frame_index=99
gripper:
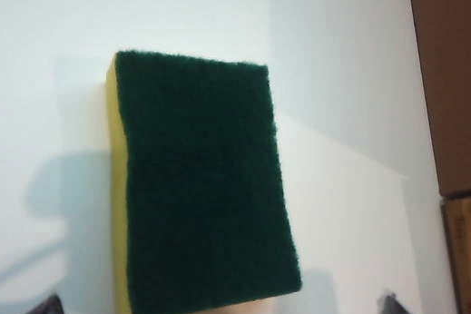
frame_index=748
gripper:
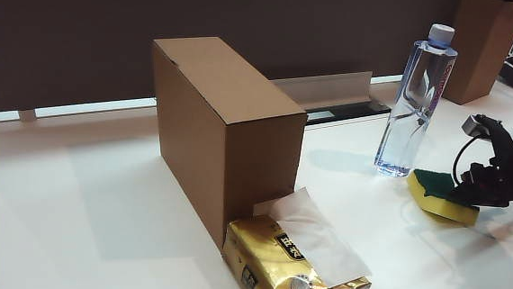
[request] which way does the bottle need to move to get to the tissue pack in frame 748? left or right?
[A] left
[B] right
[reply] A
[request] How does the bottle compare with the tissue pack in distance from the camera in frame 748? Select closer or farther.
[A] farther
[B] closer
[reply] A
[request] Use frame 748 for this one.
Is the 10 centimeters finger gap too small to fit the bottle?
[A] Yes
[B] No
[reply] B
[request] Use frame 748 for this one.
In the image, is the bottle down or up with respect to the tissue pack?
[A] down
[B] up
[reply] B
